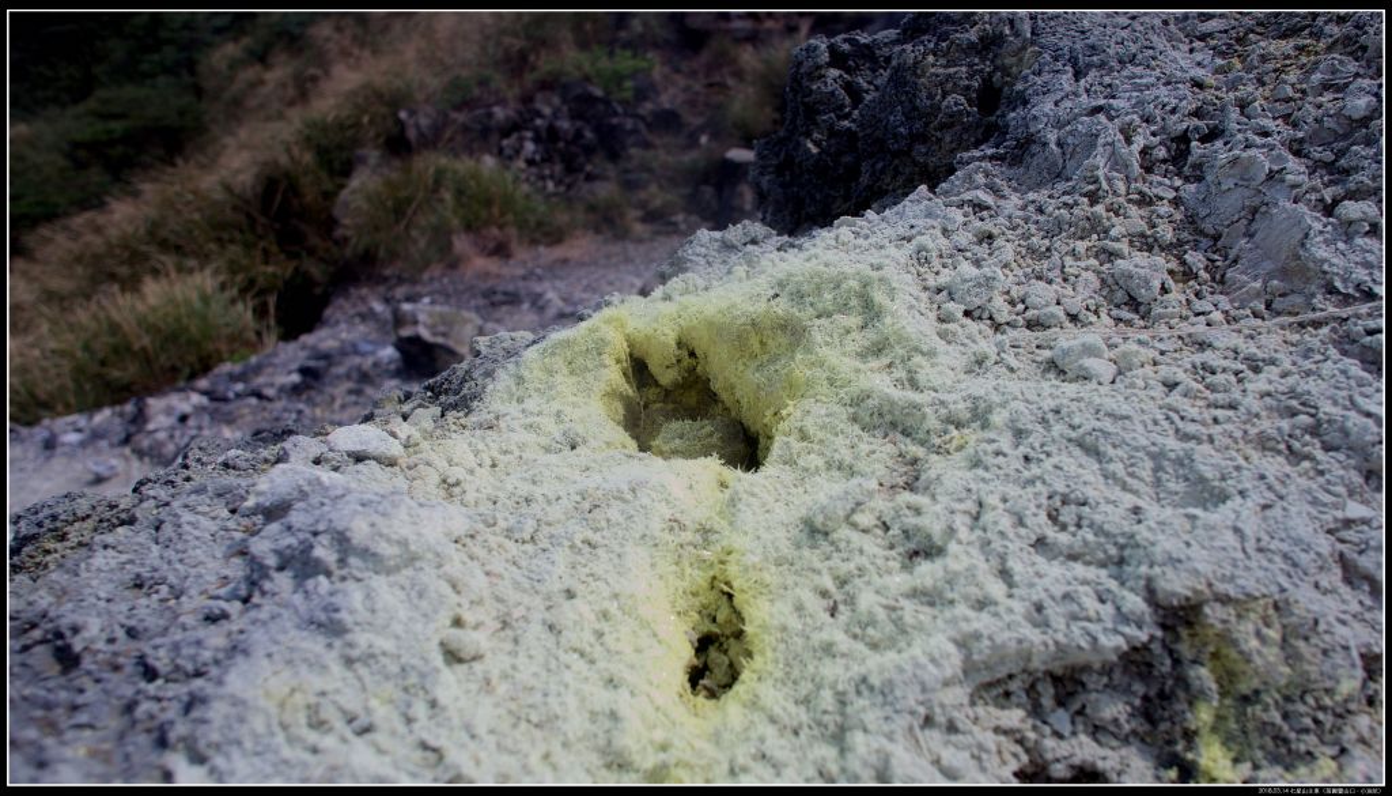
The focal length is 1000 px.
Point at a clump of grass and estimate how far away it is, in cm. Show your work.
Pixel: (129, 343)
Edge pixels: (10, 383), (249, 304)
Span in the image = sqrt((249 - 10)^2 + (383 - 304)^2) = 252 px
Physical span ≈ 63.0 cm
Depth = focal length * physical span / span in the image = 1000 * 63.0 / 252 = 250.0 cm
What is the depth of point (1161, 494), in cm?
69.2
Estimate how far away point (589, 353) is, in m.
0.895
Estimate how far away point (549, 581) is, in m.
0.705
